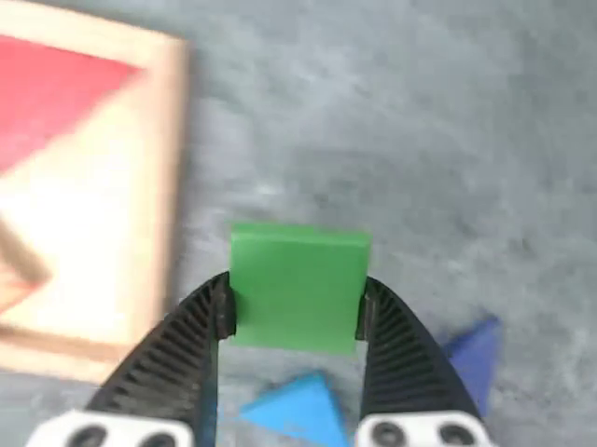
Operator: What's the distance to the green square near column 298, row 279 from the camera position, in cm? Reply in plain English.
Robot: 12 cm, roughly.
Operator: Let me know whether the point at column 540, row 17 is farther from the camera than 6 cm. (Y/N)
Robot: Y
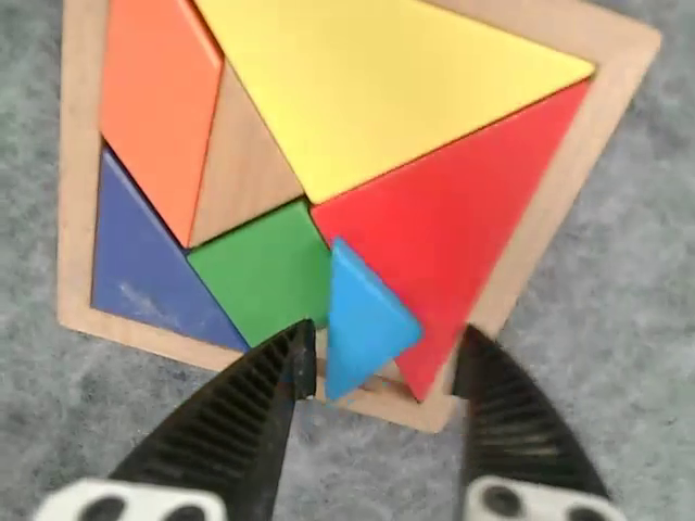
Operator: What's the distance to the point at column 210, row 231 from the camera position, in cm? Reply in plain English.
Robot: 14 cm, roughly.
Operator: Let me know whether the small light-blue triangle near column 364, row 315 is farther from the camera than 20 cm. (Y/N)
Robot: N
